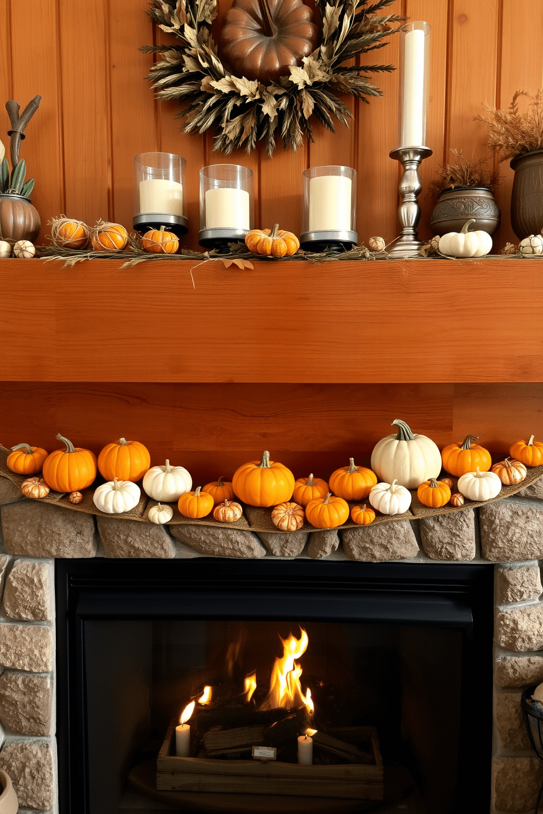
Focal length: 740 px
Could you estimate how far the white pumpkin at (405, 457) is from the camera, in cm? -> Maybe 156.9 cm.
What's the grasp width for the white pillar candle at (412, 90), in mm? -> About 41 mm, judging by the image.
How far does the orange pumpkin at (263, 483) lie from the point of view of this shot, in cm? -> Roughly 155.4 cm from the viewpoint.
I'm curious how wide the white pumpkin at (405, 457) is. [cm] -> 14.9 cm wide.
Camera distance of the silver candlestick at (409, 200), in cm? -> Approximately 158.5 cm.
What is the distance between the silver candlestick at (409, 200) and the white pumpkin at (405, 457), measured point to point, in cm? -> Approximately 55.2 cm.
